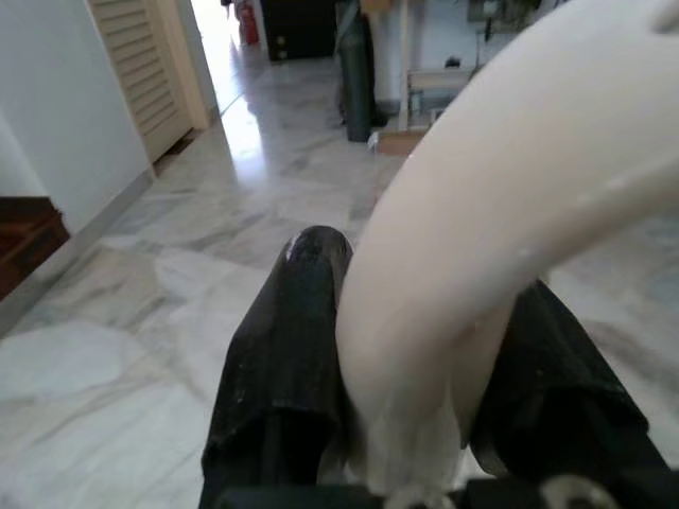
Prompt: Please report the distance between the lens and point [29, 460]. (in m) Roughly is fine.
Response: 0.89

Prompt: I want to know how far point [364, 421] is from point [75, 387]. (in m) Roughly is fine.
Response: 1.20

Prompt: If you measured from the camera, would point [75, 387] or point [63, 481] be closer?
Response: point [63, 481]

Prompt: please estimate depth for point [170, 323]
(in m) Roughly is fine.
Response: 1.17

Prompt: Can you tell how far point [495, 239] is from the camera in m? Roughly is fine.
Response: 0.06

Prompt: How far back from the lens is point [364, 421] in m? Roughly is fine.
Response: 0.06

